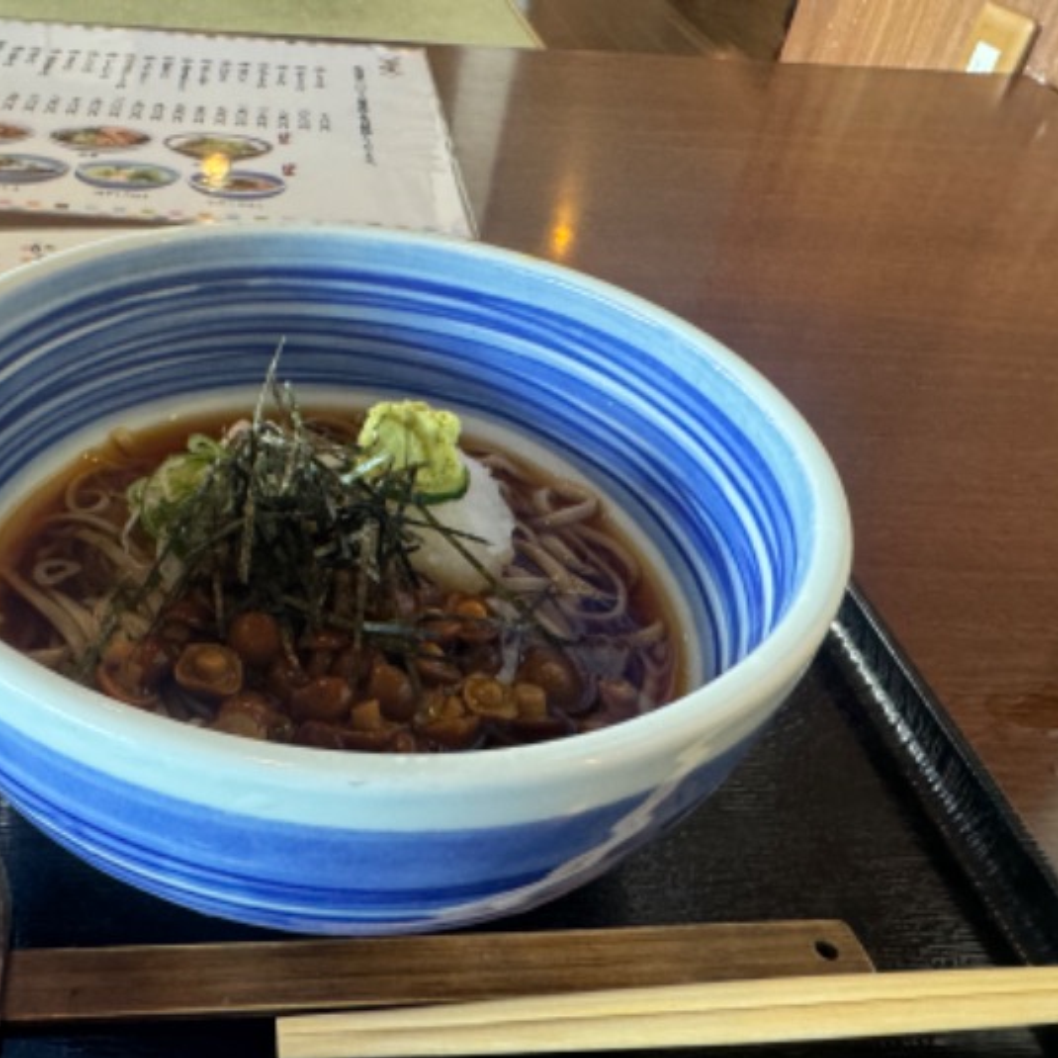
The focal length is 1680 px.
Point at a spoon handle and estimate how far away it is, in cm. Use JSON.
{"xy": [406, 968], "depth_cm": 32.4}
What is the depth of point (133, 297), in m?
0.398
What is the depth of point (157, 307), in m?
0.404
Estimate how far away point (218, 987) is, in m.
0.319
